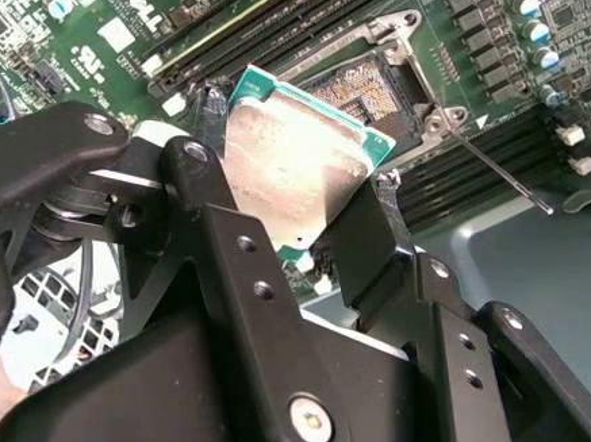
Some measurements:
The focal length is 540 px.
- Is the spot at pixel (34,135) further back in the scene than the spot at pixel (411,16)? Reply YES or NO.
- NO
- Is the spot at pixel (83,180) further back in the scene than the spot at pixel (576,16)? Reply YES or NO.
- NO
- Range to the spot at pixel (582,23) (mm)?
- 244 mm
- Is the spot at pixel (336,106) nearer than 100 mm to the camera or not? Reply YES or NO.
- NO
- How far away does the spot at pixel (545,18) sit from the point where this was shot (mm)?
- 242 mm
